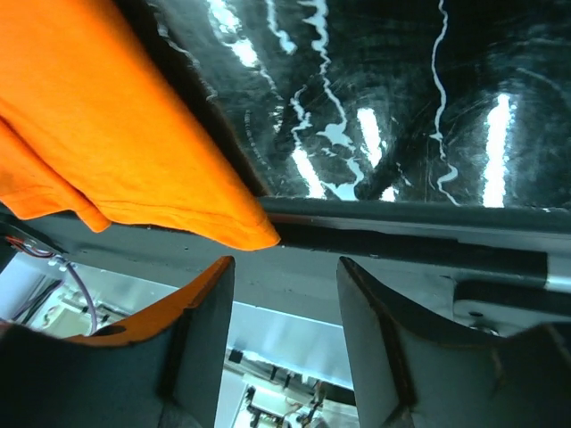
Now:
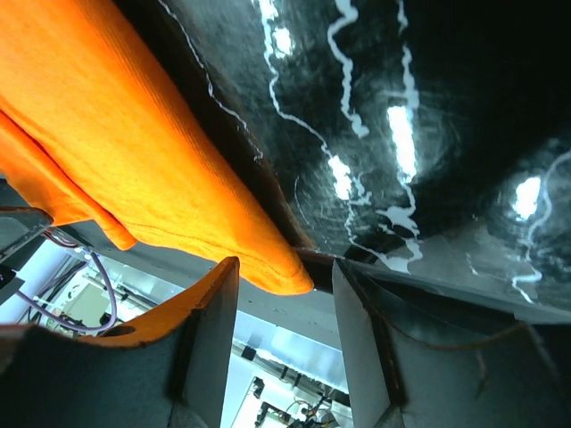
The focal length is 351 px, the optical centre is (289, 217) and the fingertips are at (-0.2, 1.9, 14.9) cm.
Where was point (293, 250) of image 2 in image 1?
[255, 198]
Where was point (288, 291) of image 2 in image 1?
[256, 244]
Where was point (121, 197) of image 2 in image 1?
[92, 172]
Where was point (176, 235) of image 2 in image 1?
[147, 207]
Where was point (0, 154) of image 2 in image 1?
out of view
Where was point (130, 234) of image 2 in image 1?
[103, 215]
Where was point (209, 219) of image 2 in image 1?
[176, 179]
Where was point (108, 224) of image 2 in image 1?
[80, 205]
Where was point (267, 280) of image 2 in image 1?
[236, 237]
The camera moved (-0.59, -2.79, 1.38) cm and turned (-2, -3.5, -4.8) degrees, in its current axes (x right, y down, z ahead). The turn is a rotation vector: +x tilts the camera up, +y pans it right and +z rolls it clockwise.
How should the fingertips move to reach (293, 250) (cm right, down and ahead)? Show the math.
Match in image 1: (255, 198)
Lens distortion: small
Corrected for the turn = (255, 198) rotated by (2, 3.5, 4.8) degrees = (279, 184)
Parallax in y = 184 - 250 = -66 px
Pixels from centre = 184 - 217 = -33 px
Depth = (focal length * move down - pixels from centre * move ahead) / parallax = (351 * (-2.79) - (-33) * 1.38) / (-66) = (-979.29 - (-45.54)) / (-66) = -933.75 / (-66) = 14.1 cm
Right of the camera = (x - centre x) * depth / focal length = (293 - 289) * 14.1 / 351 = 0.2 cm
Down from the camera = (y - centre y) * depth / focal length = (250 - 217) * 14.1 / 351 = 1.3 cm
From the fingertips = (right, down, depth) - fingertips = (0.2, 1.3, 14.1) - (-0.2, 1.9, 14.9) = (0.4, -0.6, -0.8) cm
Would the fingertips close on that exact spot? yes
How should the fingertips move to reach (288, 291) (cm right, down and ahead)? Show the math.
Match in image 1: (256, 244)
Lens distortion: small
Corrected for the turn = (256, 244) rotated by (2, 3.5, 4.8) degrees = (276, 230)
Parallax in y = 230 - 291 = -61 px
Pixels from centre = 230 - 217 = 13 px
Depth = (focal length * move down - pixels from centre * move ahead) / parallax = (351 * (-2.79) - 13 * 1.38) / (-61) = (-979.29 - 17.94) / (-61) = -997.23 / (-61) = 16.3 cm
Right of the camera = (x - centre x) * depth / focal length = (288 - 289) * 16.3 / 351 = 0.0 cm
Down from the camera = (y - centre y) * depth / focal length = (291 - 217) * 16.3 / 351 = 3.4 cm
From the fingertips = (right, down, depth) - fingertips = (0.0, 3.4, 16.3) - (-0.2, 1.9, 14.9) = (0.2, 1.5, 1.4) cm
Would the fingertips close on that exact spot? no
